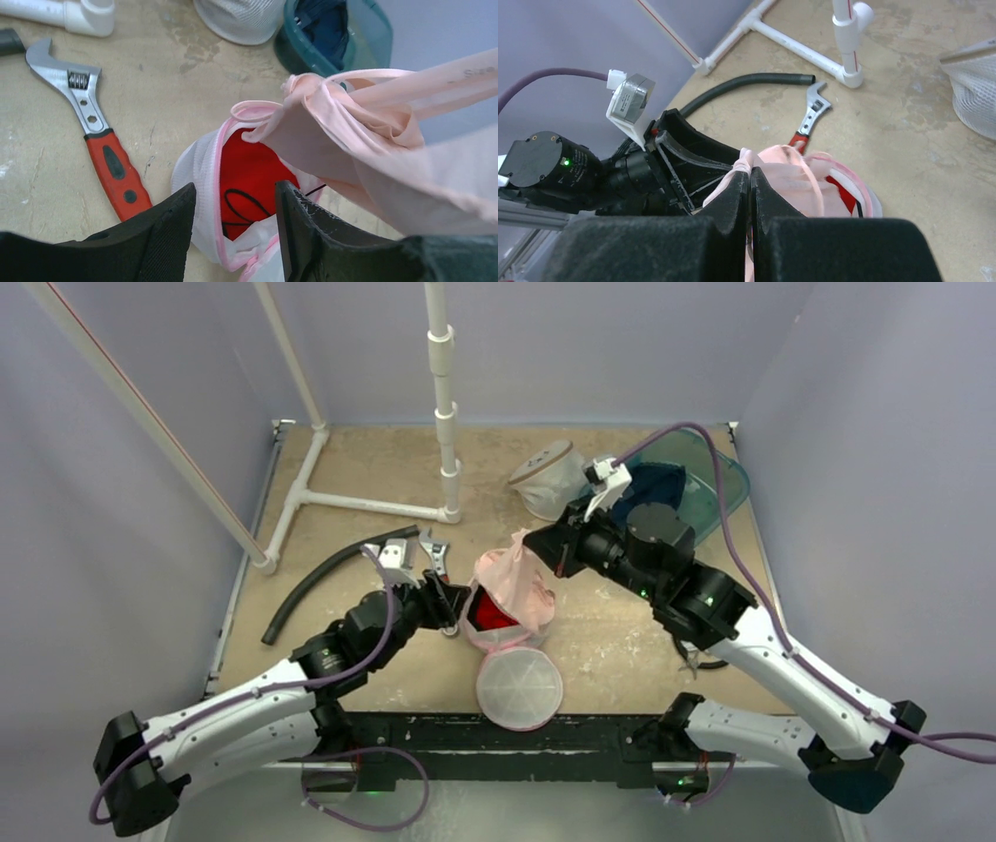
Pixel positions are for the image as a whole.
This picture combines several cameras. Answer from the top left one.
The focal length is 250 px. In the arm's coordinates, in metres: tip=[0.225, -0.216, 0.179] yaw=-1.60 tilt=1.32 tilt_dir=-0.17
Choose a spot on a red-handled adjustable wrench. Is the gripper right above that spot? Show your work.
Red-handled adjustable wrench: pixel (94, 125)
Spot straight below the gripper: (209, 202)
Error right in the image ~ -0.098 m
Error up in the image ~ 0.092 m
Image right, in the arm's axes = (cos(yaw), sin(yaw)) = (cos(-1.60), sin(-1.60)) = (-0.029, -1.000)
Image up, in the arm's axes = (-sin(yaw), cos(yaw)) = (1.000, -0.029)
Move = error right * image right + error up * image up = -0.098 * (-0.029, -1.000) + 0.092 * (1.000, -0.029) = (0.095, 0.095) m
Target = tip + move = (0.225, -0.216) + (0.095, 0.095) = (0.320, -0.121) m
Length of the move = sqrt(0.095**2 + 0.095**2) = 0.134 m
Lined up (within 0.02 m)? 0.134 >= 0.02, so no
